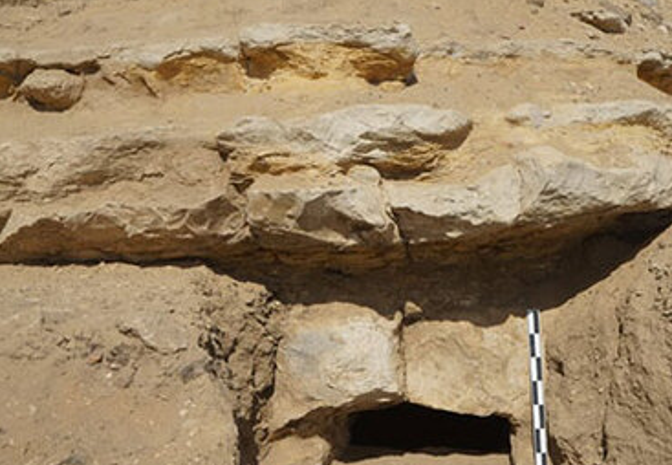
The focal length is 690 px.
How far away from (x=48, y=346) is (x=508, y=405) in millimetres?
3128

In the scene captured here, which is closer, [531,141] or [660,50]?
[531,141]

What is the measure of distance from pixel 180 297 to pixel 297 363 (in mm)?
975

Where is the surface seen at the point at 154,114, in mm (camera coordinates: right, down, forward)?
(-1203, -796, 4752)

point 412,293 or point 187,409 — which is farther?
point 412,293

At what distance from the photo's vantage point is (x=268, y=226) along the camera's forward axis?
443cm

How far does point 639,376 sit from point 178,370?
9.71 feet

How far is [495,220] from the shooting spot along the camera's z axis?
4370 millimetres

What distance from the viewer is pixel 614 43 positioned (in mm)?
5749

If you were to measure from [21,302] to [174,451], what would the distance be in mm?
1365

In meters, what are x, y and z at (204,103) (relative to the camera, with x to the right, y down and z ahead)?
(-0.89, -0.89, 4.82)

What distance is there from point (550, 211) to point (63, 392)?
3.10 m

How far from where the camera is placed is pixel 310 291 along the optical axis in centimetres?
499

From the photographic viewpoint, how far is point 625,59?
210 inches

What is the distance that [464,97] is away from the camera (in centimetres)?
487

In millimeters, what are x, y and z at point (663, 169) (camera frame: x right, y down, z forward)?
(2297, -444, 4588)

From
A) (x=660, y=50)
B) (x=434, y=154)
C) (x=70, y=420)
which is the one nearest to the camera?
(x=70, y=420)

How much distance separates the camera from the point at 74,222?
441cm

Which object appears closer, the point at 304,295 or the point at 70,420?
the point at 70,420

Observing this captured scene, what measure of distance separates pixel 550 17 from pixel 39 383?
195 inches

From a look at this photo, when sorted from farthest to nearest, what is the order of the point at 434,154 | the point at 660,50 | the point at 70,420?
1. the point at 660,50
2. the point at 434,154
3. the point at 70,420

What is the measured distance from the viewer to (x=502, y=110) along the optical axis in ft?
15.5

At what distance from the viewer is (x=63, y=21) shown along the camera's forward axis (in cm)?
554
